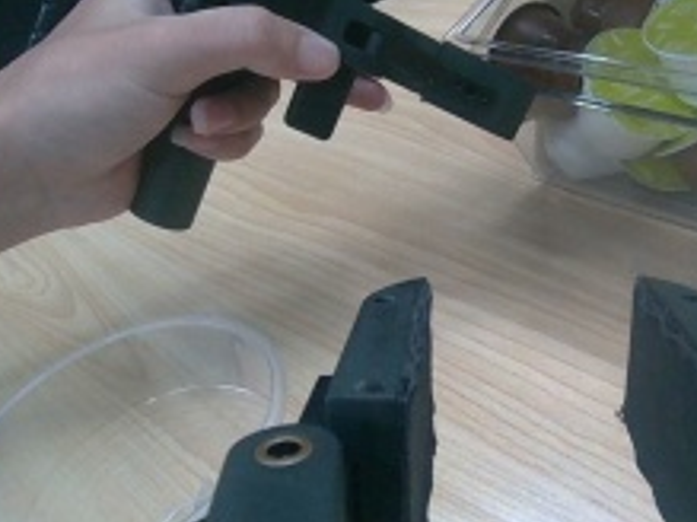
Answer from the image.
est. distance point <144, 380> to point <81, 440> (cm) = 3
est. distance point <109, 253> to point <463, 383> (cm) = 24
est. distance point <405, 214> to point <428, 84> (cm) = 12
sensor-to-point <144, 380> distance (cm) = 32
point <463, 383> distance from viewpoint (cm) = 26
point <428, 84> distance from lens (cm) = 25
